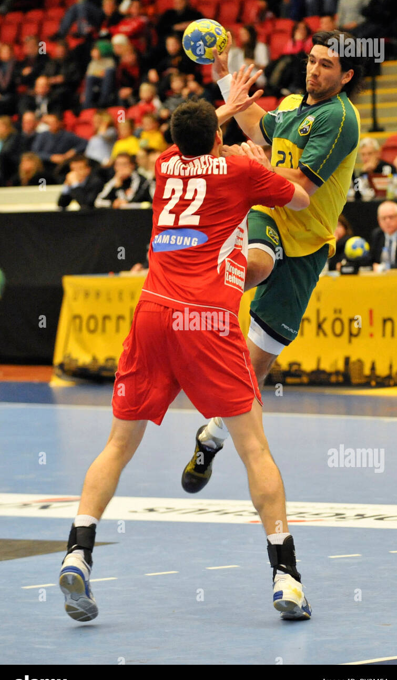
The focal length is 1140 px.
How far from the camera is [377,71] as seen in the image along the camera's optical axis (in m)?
18.6

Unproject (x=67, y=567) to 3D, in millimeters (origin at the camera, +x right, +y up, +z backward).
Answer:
(-493, -857, -4301)

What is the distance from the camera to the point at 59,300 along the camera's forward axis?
1547 centimetres

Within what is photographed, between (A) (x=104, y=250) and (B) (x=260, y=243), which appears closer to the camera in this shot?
(B) (x=260, y=243)

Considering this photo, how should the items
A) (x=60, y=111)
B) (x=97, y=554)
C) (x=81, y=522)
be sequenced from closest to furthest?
(x=81, y=522) → (x=97, y=554) → (x=60, y=111)

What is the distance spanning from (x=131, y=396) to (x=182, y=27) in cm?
1590

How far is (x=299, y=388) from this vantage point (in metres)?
12.9

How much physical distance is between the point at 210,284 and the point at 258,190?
44cm

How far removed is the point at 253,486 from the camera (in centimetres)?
455

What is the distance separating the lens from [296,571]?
4.54 metres

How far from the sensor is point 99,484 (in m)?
4.54

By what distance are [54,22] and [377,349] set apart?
45.2 feet

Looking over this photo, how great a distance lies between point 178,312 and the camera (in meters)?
4.52

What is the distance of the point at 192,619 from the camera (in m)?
4.44

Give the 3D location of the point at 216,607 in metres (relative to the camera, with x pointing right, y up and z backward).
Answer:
(0.07, -1.09, -4.63)

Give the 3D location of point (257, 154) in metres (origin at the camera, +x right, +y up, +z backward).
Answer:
(0.26, 0.82, -5.05)

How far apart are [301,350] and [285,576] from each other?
827 centimetres

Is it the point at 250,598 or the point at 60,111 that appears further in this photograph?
the point at 60,111

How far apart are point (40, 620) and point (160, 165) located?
1.89 metres

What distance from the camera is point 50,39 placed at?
2242cm

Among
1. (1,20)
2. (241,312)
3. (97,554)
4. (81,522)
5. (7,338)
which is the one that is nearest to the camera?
(81,522)

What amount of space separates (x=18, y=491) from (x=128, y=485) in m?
0.72

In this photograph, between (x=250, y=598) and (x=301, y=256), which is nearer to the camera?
(x=250, y=598)
